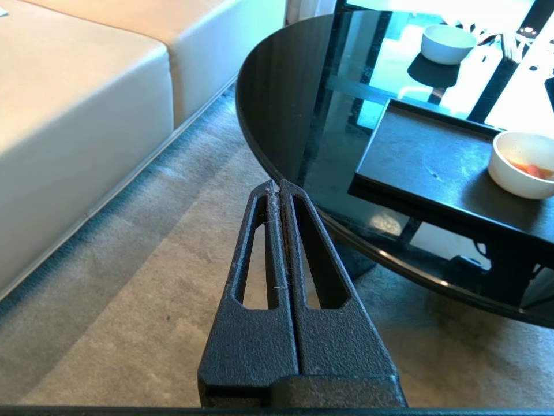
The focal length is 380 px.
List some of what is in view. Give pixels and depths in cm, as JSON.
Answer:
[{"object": "dish", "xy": [524, 173], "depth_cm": 55.0}]

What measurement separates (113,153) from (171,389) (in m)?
0.54

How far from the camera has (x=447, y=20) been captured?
1076 millimetres

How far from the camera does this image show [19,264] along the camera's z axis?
28.24 inches

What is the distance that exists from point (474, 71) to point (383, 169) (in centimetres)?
47.5

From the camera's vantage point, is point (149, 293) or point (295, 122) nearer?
point (295, 122)

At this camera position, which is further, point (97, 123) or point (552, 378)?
point (552, 378)

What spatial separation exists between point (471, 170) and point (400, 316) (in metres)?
0.45

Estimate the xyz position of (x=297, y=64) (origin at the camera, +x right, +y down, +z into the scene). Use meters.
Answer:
(0.042, -0.305, 0.823)

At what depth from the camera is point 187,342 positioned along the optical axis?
2.704ft

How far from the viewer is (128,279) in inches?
35.97

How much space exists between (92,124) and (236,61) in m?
0.69

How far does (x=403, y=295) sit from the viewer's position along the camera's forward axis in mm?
979

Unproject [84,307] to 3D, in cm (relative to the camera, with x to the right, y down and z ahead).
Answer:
(-45.1, 23.3, 84.9)

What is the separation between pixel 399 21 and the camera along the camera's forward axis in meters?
1.06

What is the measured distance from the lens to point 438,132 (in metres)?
0.69

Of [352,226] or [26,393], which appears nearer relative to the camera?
[352,226]

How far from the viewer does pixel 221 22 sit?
43.46 inches
